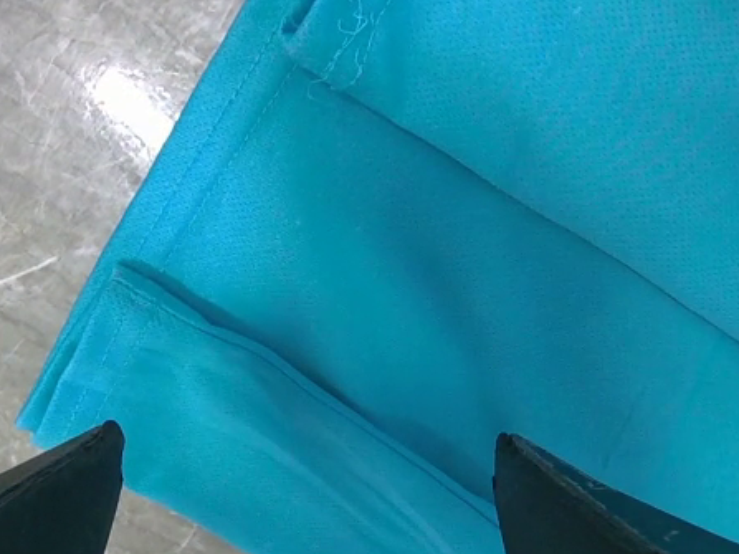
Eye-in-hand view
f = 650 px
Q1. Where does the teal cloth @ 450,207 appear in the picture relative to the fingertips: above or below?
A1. Above.

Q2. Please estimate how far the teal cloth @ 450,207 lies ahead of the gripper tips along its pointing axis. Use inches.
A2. 2.6 in.

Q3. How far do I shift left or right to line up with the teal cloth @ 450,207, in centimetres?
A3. Right: 3.8 cm.

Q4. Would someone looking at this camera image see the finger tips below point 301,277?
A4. Yes.

